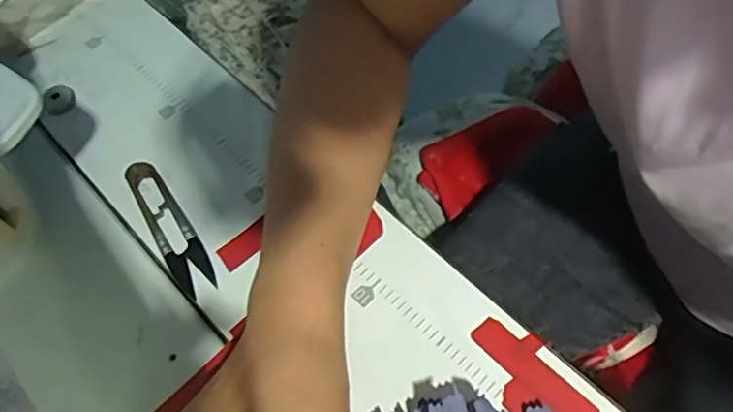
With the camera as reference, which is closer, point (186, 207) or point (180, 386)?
point (180, 386)

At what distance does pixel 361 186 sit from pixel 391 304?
6.8 cm

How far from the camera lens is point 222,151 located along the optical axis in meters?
0.402

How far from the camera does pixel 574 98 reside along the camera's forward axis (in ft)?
2.258

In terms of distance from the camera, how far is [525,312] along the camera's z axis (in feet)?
1.656

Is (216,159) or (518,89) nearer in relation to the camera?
(216,159)

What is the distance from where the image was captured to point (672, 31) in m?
0.243

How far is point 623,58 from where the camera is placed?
273mm

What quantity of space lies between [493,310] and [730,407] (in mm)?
243

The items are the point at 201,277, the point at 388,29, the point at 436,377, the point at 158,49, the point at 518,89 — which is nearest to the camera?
the point at 436,377

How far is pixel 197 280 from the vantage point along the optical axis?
0.351 metres

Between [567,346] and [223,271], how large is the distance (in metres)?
0.321

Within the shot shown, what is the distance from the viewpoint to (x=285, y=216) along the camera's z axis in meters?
0.305

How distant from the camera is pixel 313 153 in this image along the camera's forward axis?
330 millimetres

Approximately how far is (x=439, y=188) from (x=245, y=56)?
38.4 centimetres

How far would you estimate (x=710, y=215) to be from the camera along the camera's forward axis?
0.937 feet

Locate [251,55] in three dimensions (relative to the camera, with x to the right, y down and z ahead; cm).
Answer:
(-16.4, -21.4, 85.0)

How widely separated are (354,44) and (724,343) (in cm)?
36.1

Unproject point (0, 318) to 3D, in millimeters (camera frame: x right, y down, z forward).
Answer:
(-214, 66, 354)

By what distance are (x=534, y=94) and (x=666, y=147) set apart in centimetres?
44.7

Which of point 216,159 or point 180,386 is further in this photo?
point 216,159

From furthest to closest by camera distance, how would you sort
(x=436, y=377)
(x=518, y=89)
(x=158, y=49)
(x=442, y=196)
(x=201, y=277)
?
(x=518, y=89)
(x=442, y=196)
(x=158, y=49)
(x=201, y=277)
(x=436, y=377)

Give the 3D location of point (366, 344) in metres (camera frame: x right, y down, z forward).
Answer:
(0.000, 0.076, 0.326)
